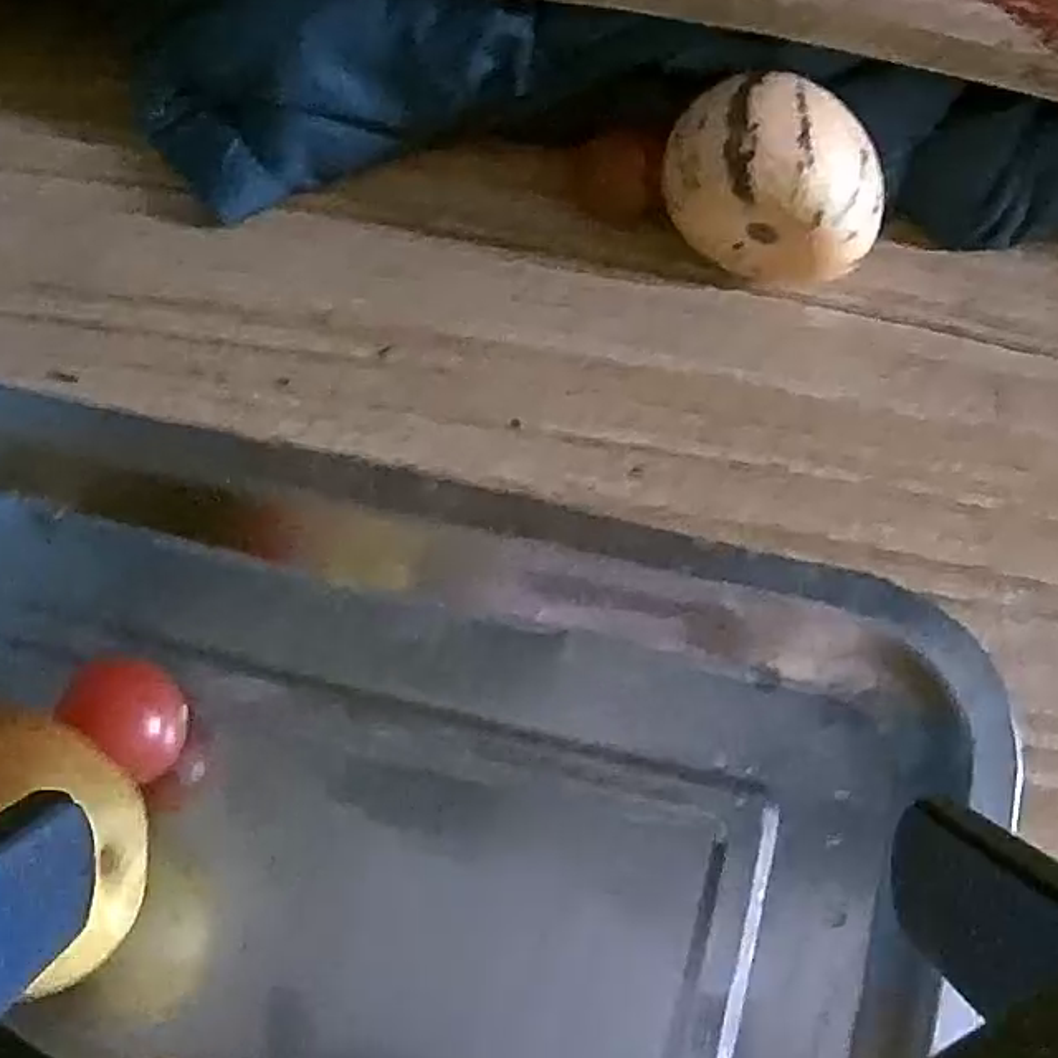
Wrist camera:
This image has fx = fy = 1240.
(1) After a quarter turn to the left, which edge would the cherry tomato at (128, 716) be closer to, the top or bottom? Answer in JSON.
Solution: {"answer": "bottom"}
(2) Of right or left, which half of the picture lacks the part of the metal tray at (959, 696)? Answer in JSON.
Solution: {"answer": "left"}
(3) From the camera's view, which side of the striped pale melon should I push, right or left, to slide it away from the cherry tomato at (128, 716)? Answer in JSON.
Solution: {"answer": "left"}
(4) After a pan to centre the striped pale melon that goes twice as far as needed, on which side of centre does the striped pale melon end up, left or right? Answer in JSON.
Solution: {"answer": "left"}
(5) If the robot must leave behind whichever item appears nearer the bottom of the photo, which of the striped pale melon or the cherry tomato at (128, 716) does it take? Answer in JSON.
Solution: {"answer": "the striped pale melon"}
